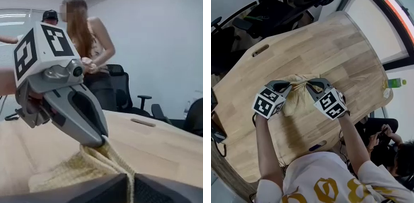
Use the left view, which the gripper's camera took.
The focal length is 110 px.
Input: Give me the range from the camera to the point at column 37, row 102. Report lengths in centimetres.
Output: 16.9
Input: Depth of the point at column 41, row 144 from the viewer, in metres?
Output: 0.332
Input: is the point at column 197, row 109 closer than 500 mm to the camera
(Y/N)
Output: Y
